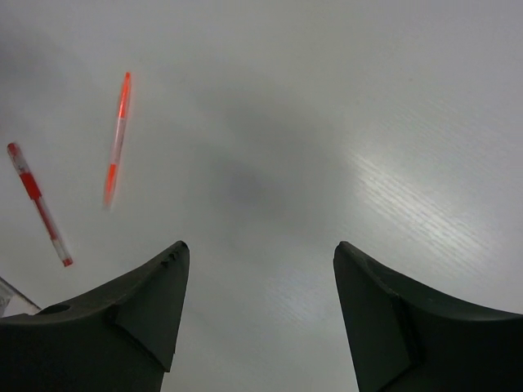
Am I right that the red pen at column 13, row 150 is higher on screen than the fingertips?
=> yep
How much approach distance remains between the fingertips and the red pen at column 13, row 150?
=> about 7.6 in
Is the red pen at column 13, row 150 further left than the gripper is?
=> yep
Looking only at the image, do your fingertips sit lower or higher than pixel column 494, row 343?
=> higher
